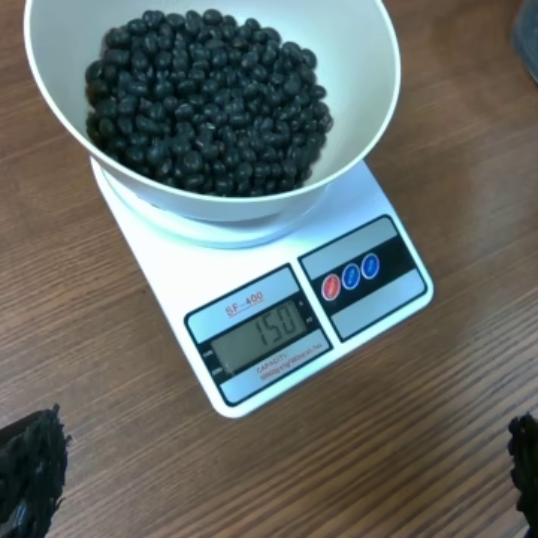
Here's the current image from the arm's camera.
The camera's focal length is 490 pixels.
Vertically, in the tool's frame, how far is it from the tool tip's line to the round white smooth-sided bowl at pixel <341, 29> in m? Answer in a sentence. The up/down offset of the round white smooth-sided bowl from the tool axis, in the gripper's own frame, is 0.074 m up.
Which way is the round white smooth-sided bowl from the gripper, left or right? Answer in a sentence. With the gripper as reference, the round white smooth-sided bowl sits to the right.
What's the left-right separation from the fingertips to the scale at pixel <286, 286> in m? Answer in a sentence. The arm's lateral step to align the jaws with the scale is 0.009 m to the left.
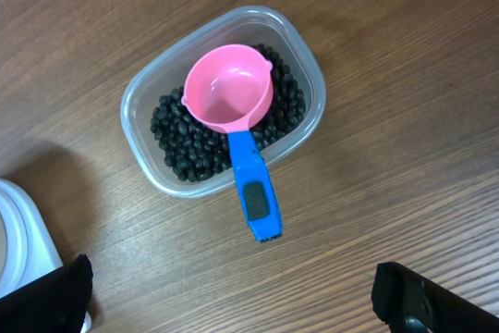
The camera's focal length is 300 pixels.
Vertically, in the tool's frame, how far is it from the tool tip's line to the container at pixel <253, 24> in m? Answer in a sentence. The up/down offset of the container at pixel <253, 24> from the tool axis, in the gripper's own frame, is 0.075 m up.
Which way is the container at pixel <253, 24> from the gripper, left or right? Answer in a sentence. With the gripper as reference, the container at pixel <253, 24> sits to the right.
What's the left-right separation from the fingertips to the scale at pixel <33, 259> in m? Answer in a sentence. The arm's lateral step to align the jaws with the scale is 0.226 m to the left.
